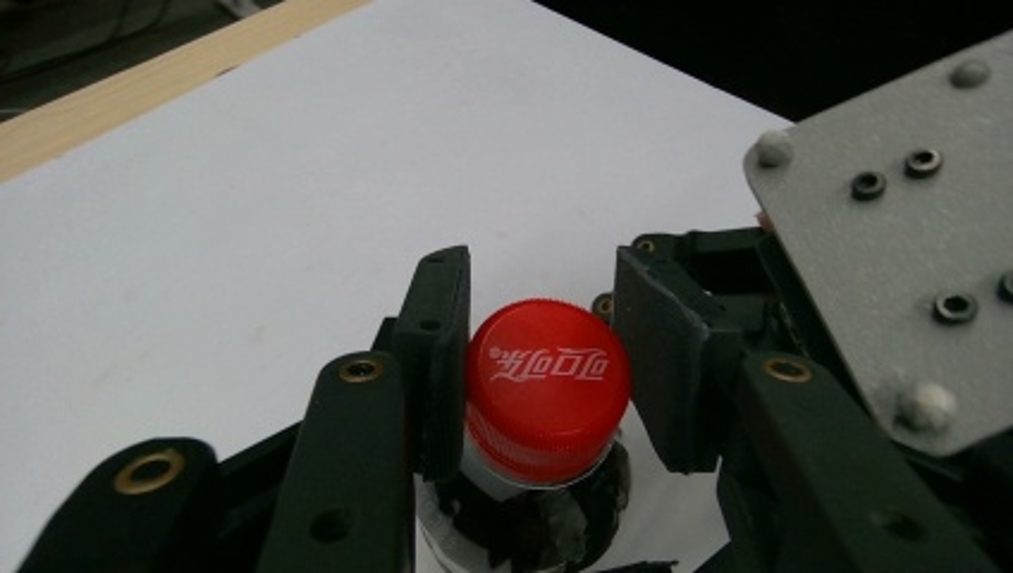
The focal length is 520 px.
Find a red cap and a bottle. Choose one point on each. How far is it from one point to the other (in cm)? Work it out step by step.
Red cap: pixel (545, 354), depth ≈ 9.0 cm
Bottle: pixel (522, 514), depth ≈ 11.0 cm
Offset across the image ≈ 3.7 cm
Depth offset = 11.0 - 9.0 = 2.0 cm
Distance = sqrt(offset across the image^2 + depth offset^2) = sqrt(3.7^2 + 2.0^2) = 4.2 cm
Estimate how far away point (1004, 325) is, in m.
0.07
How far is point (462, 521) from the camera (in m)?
0.11
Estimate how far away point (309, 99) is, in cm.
39.5
